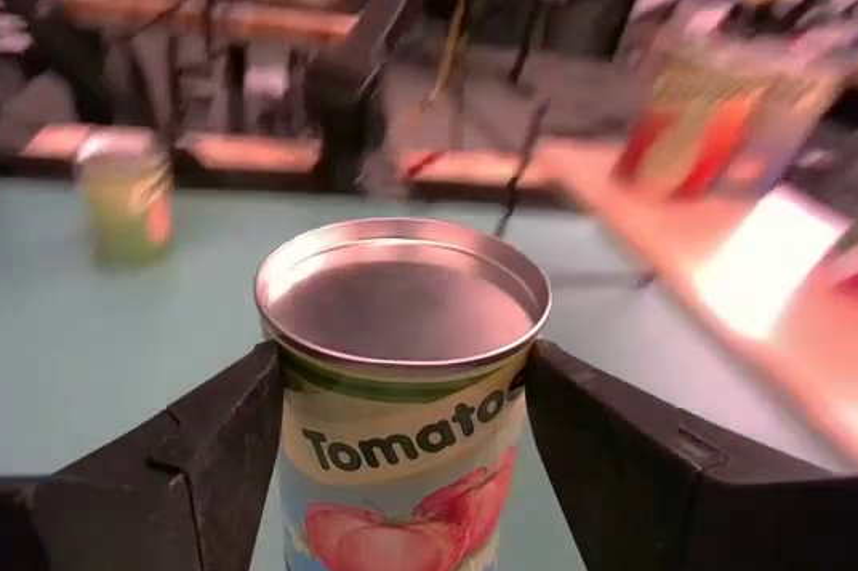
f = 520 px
The actual length of the can @ (124, 173) is close to 113 millimetres.
